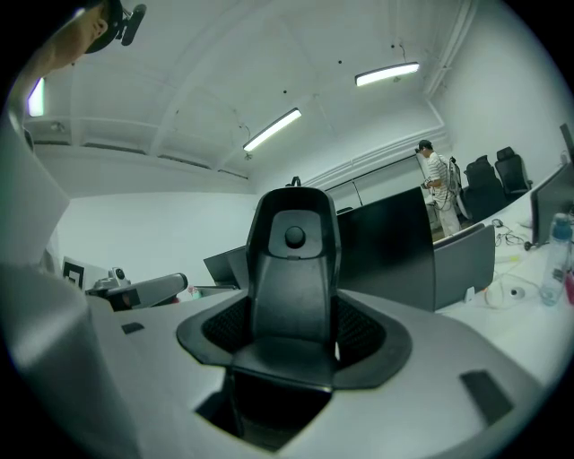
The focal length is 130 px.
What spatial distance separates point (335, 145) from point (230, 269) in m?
3.462

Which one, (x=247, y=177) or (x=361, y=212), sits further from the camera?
(x=247, y=177)

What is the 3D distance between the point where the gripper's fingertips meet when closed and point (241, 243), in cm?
329.0

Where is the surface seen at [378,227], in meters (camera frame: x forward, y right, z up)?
(0.259, 0.187, -0.002)

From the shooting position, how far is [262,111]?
2.182m

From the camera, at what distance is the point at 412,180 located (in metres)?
2.569

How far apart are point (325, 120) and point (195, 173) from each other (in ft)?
11.088

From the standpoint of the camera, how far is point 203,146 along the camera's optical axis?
2.528 m

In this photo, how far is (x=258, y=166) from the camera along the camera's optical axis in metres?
4.097

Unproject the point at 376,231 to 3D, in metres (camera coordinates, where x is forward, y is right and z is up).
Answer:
(0.262, 0.184, -0.012)

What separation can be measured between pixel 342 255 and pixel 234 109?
9.765ft

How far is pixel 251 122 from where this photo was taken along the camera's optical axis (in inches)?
93.50

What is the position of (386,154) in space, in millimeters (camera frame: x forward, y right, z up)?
(2464, 2149, 1609)

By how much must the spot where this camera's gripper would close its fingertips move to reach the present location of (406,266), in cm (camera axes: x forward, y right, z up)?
(13.5, 26.7, -3.8)

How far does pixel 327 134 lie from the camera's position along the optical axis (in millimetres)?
2982

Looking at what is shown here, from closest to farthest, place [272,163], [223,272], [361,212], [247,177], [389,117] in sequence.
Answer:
1. [361,212]
2. [223,272]
3. [389,117]
4. [272,163]
5. [247,177]

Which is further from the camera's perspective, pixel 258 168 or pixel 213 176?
pixel 258 168

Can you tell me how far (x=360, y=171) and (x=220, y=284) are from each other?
3545mm

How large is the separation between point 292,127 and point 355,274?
356.3 centimetres

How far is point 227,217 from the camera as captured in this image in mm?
3095

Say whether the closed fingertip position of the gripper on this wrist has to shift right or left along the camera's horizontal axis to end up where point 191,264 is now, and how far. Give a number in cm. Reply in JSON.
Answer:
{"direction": "left", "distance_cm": 174.1}

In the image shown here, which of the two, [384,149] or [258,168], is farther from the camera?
[258,168]

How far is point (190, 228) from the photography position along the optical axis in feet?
7.370

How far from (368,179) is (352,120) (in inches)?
60.36

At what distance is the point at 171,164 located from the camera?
2.248 metres

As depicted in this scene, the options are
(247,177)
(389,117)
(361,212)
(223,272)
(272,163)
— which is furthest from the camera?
(247,177)

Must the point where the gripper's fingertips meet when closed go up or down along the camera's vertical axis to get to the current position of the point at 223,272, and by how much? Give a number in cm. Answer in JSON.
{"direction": "down", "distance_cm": 33.6}
